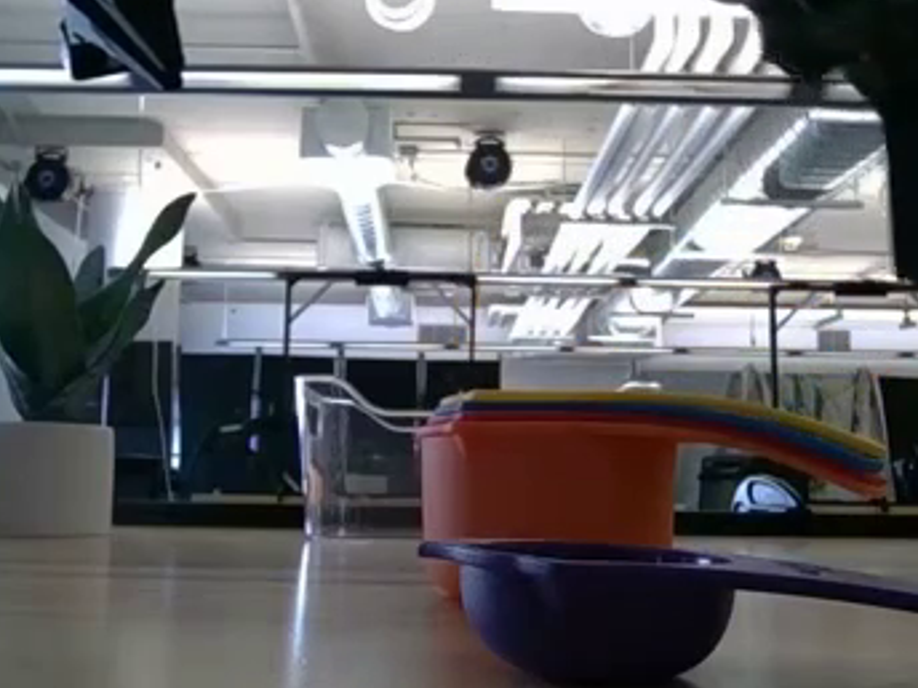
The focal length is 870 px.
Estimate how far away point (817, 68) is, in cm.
38.1
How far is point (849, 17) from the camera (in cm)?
34.2
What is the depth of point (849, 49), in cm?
36.7
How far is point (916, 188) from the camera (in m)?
0.32
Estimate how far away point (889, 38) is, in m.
0.36
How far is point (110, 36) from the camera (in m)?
0.45
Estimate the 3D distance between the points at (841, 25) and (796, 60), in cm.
2.7
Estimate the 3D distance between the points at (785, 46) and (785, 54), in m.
0.007
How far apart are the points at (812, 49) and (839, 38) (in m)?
0.01
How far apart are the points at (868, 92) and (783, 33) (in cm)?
5.1
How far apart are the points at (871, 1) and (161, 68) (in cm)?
32.9
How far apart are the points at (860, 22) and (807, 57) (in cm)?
2.7
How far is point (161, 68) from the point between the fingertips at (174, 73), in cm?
1.0
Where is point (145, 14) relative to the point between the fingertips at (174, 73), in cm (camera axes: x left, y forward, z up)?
1.1, -1.3, 2.4
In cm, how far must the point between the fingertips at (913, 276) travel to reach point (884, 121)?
5.9
